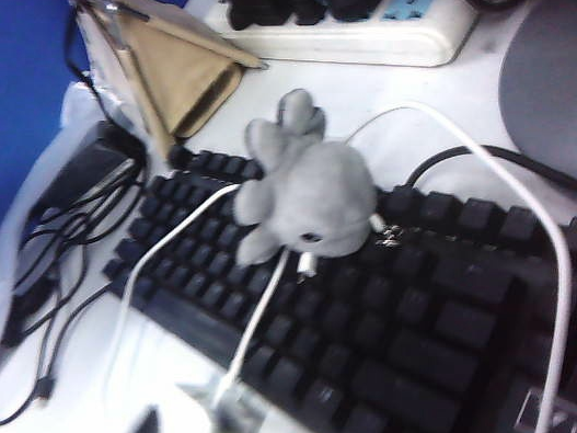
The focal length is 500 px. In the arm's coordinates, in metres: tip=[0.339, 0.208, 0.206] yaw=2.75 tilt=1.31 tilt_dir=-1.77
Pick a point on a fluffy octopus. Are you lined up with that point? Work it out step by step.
Fluffy octopus: pixel (309, 194)
Spot straight below the gripper: below the image
Offset right in the image ≈ -0.005 m
Offset up in the image ≈ 0.117 m
Image right, in the arm's axes = (cos(yaw), sin(yaw)) = (cos(2.75), sin(2.75)) = (-0.924, 0.382)
Image up, in the arm's axes = (-sin(yaw), cos(yaw)) = (-0.382, -0.924)
Move = offset right × image right + offset up × image up = -0.005 × (-0.924, 0.382) + 0.117 × (-0.382, -0.924) = (-0.040, -0.110) m
Target = tip + move = (0.339, 0.208) + (-0.040, -0.110) = (0.299, 0.098) m
Length of the move = √((-0.040)² + (-0.110)²) = 0.117 m
Lined up (within 0.02 m)? 0.117 ≥ 0.02, so no
